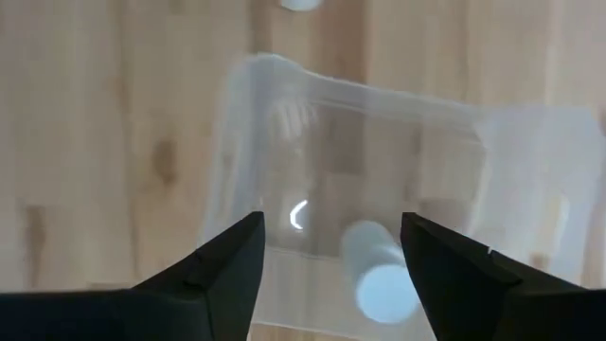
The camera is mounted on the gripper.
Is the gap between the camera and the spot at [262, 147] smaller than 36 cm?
Yes.
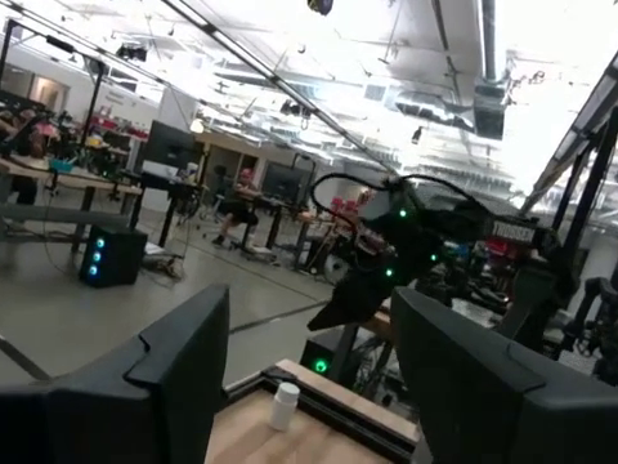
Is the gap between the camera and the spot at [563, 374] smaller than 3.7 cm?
No.
